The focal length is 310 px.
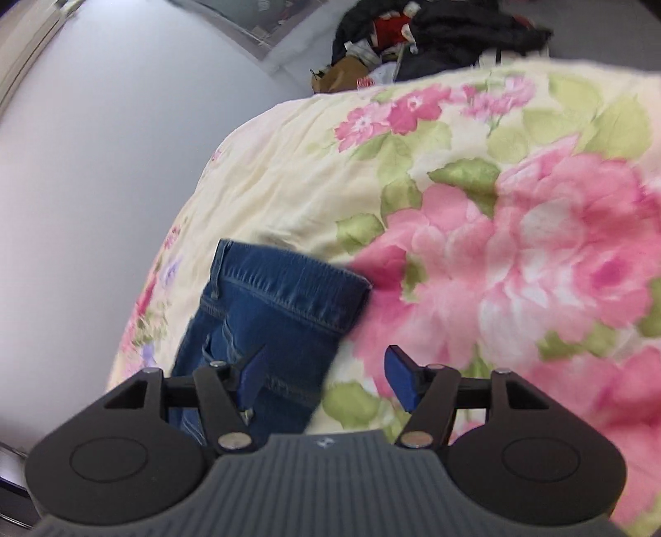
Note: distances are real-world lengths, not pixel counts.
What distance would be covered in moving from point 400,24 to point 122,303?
2.418m

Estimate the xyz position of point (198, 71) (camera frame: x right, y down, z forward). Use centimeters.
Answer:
(-78.1, -124.7, 143.9)

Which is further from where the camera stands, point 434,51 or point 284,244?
point 434,51

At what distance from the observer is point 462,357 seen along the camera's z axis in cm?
15.3

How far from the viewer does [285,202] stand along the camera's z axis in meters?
0.339

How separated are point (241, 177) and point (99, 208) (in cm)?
148.7

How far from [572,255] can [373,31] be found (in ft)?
6.633

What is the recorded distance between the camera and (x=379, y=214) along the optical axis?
23.9 centimetres

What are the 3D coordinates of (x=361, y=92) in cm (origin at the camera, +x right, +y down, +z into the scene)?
(4.1, -22.6, 32.7)

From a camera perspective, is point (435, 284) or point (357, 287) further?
point (357, 287)

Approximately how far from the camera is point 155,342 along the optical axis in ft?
1.570

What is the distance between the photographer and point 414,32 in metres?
1.140

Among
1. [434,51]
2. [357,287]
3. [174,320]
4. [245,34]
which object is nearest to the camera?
[357,287]

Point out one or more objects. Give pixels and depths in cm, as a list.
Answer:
- bedspread (516, 247): 15.3 cm
- pants (285, 289): 22.8 cm

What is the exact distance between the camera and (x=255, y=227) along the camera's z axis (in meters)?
0.372

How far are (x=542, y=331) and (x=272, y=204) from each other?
0.314 meters

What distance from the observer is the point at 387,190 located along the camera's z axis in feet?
0.761

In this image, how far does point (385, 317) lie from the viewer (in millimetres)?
204
